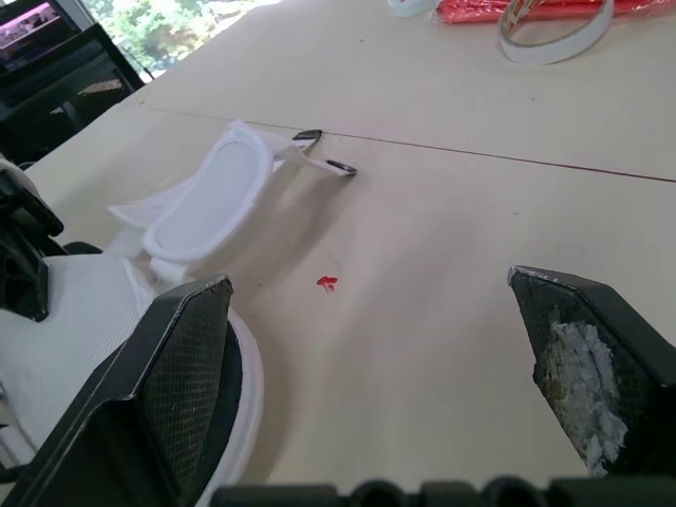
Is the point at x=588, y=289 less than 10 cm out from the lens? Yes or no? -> yes
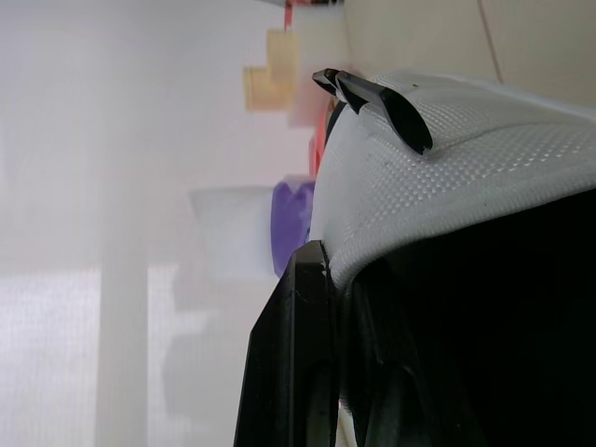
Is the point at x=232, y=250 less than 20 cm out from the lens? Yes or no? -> no
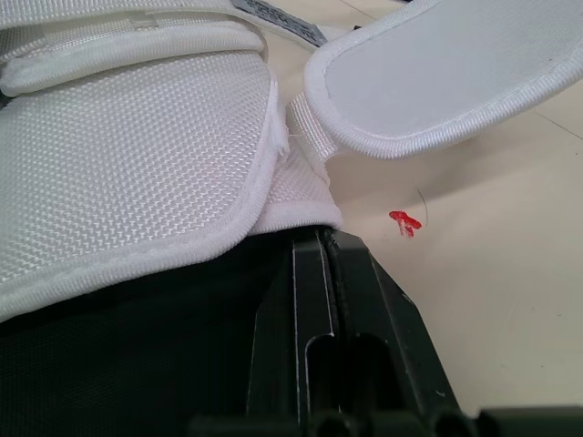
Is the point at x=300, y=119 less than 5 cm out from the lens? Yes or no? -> no
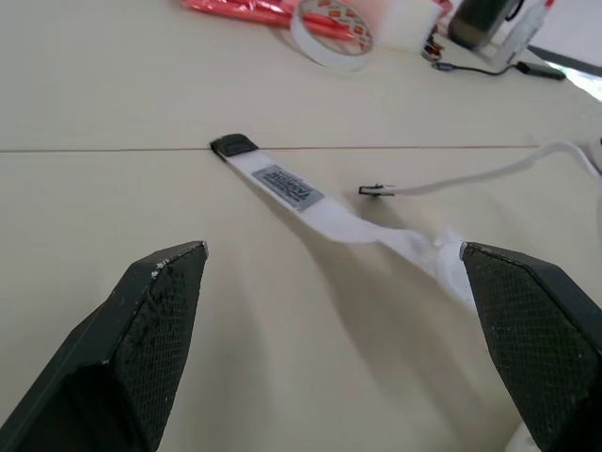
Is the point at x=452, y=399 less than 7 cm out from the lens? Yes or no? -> no
